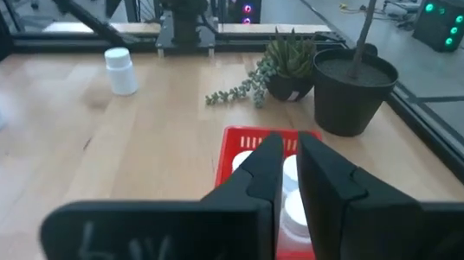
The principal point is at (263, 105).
Could you work out the 3D offset from the gripper's fingertips to the small succulent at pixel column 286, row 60? Three numbers please, in metres, along the camera axes: x right, y up, z backward.
=> 0.027, 0.087, -0.330
